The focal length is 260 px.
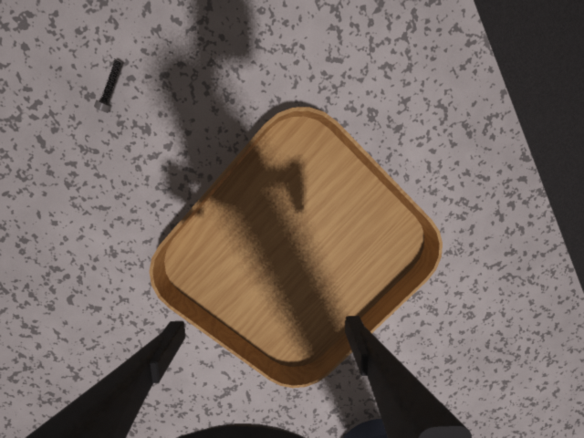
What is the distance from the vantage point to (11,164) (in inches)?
8.03

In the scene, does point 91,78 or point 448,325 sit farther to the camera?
point 448,325

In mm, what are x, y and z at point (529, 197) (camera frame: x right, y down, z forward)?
(218, -20, 237)

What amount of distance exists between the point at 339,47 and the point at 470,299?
26.0cm

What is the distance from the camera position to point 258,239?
22.6 cm

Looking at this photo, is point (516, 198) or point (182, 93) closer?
point (182, 93)

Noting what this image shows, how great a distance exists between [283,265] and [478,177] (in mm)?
191

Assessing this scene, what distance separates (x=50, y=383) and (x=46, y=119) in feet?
0.791

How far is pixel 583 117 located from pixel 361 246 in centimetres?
128.2

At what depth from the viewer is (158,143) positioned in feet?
0.681

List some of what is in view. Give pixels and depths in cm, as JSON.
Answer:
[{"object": "tray", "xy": [296, 249], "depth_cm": 23.0}, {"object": "bolt", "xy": [109, 88], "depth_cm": 19.1}]

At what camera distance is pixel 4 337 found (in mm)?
234

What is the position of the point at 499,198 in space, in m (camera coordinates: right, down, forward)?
(0.189, -0.019, 0.236)

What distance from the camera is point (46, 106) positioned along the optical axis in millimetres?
197

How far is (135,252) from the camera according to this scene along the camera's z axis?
0.225 meters

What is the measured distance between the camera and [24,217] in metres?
0.213

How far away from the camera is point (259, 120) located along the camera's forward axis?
209 mm

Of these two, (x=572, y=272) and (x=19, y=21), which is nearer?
(x=19, y=21)
